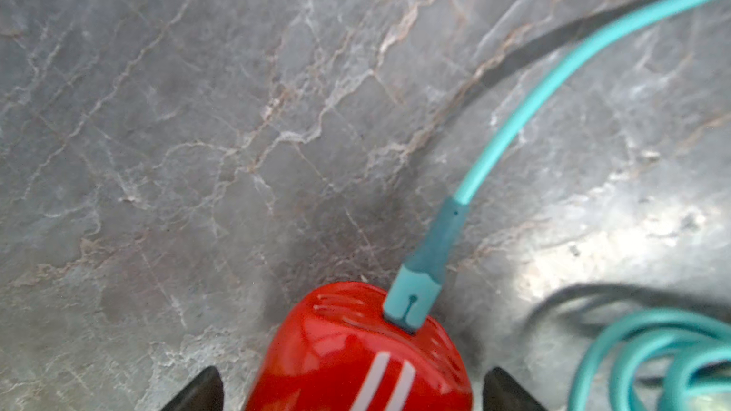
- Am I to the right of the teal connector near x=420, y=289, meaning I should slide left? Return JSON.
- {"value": false}
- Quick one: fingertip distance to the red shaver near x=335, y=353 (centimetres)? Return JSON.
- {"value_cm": 2.8}
